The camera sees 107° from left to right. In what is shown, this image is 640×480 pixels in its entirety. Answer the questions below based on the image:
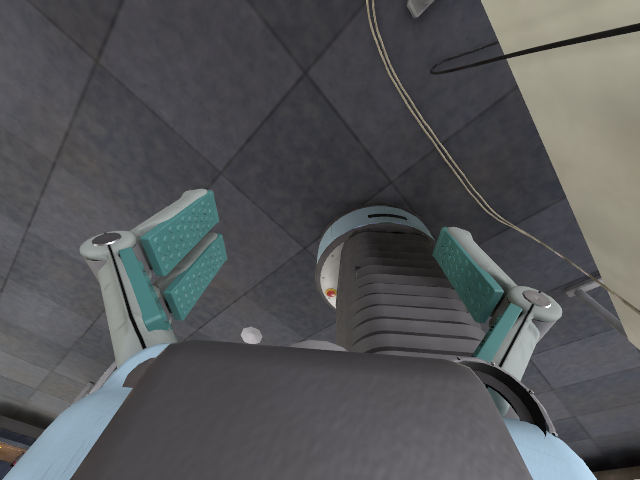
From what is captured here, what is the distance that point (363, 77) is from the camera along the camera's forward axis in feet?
2.548

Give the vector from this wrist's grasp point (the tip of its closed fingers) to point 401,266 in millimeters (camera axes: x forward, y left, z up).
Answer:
(520, -221, -77)

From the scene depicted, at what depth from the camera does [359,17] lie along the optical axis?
700 mm

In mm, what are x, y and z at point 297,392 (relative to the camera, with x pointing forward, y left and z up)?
(19, 2, -12)

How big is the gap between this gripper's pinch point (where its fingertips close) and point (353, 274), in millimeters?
533

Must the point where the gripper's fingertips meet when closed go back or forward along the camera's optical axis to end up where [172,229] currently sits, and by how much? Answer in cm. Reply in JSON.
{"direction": "back", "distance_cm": 4.0}

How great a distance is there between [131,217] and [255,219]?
598 mm

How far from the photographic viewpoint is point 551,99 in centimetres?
46.3

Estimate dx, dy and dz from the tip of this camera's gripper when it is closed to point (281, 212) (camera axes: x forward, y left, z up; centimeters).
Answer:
(92.6, 17.6, 12.0)

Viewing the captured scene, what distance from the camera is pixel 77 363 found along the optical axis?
6.178ft

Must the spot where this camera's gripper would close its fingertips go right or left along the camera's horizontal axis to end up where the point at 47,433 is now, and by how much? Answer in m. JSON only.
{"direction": "left", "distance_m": 0.043}

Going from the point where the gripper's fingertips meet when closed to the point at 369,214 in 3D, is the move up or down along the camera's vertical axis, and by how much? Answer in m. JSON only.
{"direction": "up", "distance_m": 0.090}

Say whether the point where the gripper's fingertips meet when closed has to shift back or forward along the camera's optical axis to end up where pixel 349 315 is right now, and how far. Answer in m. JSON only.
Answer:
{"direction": "forward", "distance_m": 0.440}

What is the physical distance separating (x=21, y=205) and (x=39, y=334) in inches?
46.43

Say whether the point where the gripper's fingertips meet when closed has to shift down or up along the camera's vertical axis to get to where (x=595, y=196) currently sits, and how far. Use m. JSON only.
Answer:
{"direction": "up", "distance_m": 0.096}

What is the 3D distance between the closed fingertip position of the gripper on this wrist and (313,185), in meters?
0.879

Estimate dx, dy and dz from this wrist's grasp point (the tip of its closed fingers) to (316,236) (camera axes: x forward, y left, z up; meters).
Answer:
(0.981, 0.021, 0.013)

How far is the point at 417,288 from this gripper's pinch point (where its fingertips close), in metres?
0.507

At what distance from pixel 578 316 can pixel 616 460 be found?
2.371 m

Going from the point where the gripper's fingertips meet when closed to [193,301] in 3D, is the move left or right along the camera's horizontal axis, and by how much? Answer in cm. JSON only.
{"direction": "left", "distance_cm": 6.4}
